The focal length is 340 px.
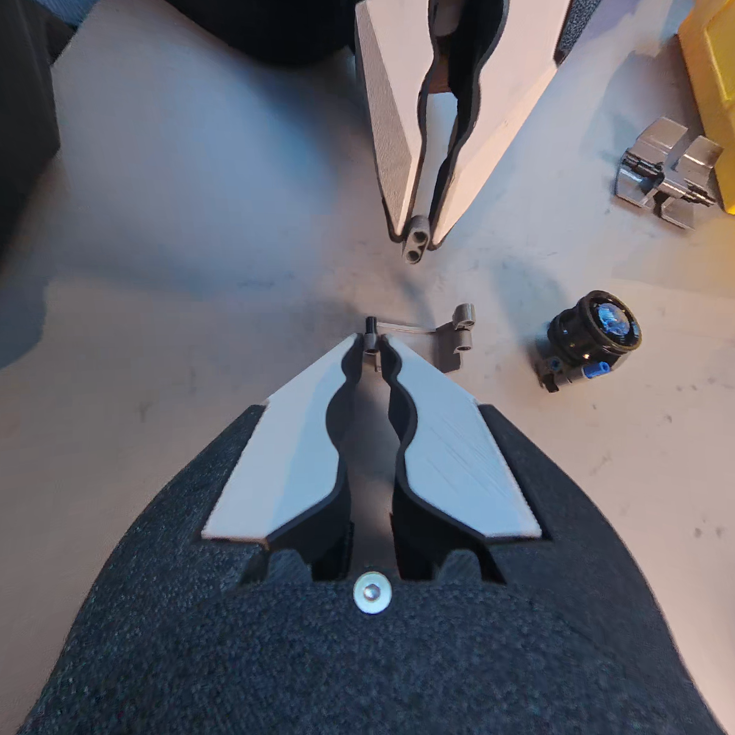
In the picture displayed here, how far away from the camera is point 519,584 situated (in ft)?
0.180

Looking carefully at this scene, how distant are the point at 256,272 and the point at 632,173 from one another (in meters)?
0.249

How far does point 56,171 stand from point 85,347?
9.0 cm

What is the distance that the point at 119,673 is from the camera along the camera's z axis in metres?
0.044

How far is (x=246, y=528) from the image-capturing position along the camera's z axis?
64 mm

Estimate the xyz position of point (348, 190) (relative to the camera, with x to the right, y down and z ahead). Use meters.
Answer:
(-0.010, -0.096, 0.186)

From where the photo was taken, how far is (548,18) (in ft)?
0.338

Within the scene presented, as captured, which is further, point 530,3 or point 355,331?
point 355,331

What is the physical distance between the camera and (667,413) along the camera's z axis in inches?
6.87

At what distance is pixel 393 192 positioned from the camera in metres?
0.114

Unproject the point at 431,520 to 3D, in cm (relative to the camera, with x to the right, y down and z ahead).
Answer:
(1.3, 3.1, 6.8)

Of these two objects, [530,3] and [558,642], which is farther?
[530,3]

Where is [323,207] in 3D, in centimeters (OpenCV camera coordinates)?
(-2.3, -8.4, 18.0)

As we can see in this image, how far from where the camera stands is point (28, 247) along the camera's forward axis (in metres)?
0.152

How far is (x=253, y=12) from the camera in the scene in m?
0.192

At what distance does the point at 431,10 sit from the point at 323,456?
0.130 m

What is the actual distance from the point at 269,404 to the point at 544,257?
0.580 feet

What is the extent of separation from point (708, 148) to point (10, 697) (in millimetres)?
421

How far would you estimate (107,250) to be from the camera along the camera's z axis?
0.514ft

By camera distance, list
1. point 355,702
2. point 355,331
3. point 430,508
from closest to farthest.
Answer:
1. point 355,702
2. point 430,508
3. point 355,331

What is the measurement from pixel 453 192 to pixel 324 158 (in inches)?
4.29

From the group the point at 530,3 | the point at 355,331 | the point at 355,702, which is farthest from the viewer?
the point at 355,331
